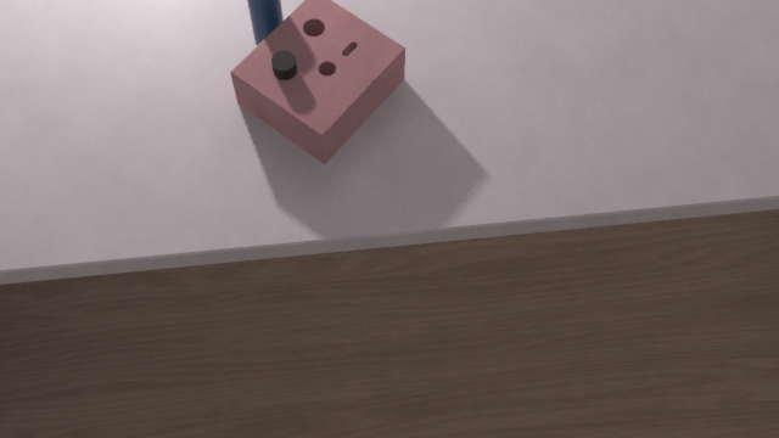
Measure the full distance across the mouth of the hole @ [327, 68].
0.018 m
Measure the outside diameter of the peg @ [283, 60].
0.024 m
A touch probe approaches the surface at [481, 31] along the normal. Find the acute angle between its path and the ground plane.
90 deg
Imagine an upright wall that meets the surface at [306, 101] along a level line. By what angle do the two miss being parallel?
90 deg
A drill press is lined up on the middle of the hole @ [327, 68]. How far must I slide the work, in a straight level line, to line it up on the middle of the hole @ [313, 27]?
0.052 m
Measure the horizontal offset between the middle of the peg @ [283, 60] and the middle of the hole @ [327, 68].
0.042 m
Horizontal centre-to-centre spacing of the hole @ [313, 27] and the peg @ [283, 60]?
0.058 m
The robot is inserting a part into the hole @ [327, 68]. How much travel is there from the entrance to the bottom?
0.016 m
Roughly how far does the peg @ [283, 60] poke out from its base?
0.017 m
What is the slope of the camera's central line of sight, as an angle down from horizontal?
64 deg
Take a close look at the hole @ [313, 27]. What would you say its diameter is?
0.022 m
